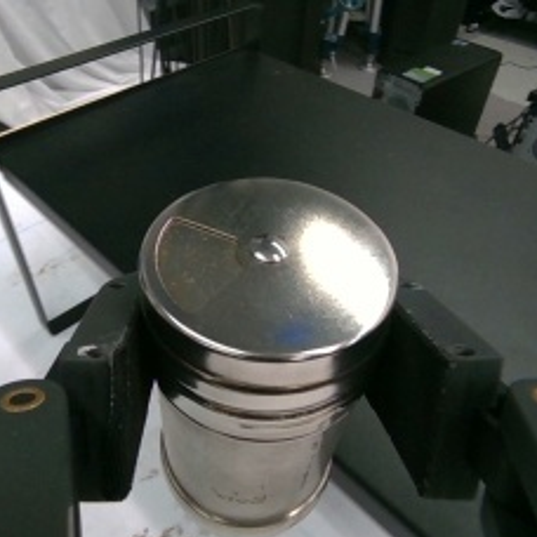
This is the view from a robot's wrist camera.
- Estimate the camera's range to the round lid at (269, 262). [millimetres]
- 75 millimetres
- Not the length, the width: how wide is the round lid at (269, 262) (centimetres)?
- 4 centimetres
